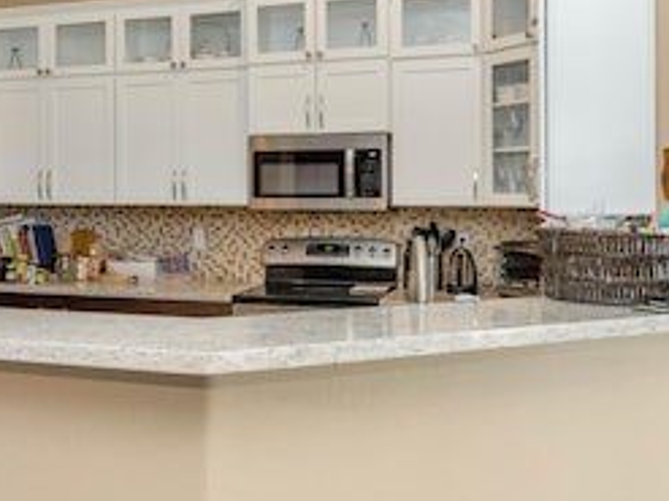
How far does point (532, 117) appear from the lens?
444 centimetres

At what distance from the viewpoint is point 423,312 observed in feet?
7.49

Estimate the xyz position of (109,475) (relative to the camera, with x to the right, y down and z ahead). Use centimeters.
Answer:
(-44, 44, 191)

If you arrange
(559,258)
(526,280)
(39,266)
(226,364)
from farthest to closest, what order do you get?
(39,266), (526,280), (559,258), (226,364)

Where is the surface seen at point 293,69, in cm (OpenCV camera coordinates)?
(-21, -90, 490)

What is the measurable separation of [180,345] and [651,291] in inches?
50.9

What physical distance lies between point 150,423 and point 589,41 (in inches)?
71.8

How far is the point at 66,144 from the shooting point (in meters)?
5.28

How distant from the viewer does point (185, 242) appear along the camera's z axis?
5437 mm

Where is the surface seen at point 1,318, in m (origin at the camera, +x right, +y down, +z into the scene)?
(-0.71, 0.15, 2.05)

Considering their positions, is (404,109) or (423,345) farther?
(404,109)

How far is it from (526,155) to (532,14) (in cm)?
63

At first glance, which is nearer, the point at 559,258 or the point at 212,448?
the point at 212,448

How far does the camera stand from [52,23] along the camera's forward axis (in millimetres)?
5291

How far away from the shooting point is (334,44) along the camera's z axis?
4886 millimetres

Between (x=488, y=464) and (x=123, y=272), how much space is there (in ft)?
11.1

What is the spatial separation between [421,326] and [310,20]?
3.11 metres

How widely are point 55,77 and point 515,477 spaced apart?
12.5ft

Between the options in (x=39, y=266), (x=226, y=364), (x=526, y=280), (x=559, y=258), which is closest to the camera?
(x=226, y=364)

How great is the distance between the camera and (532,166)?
4.41 meters

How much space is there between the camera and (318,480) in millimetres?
2025

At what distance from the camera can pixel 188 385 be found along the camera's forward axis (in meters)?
1.86
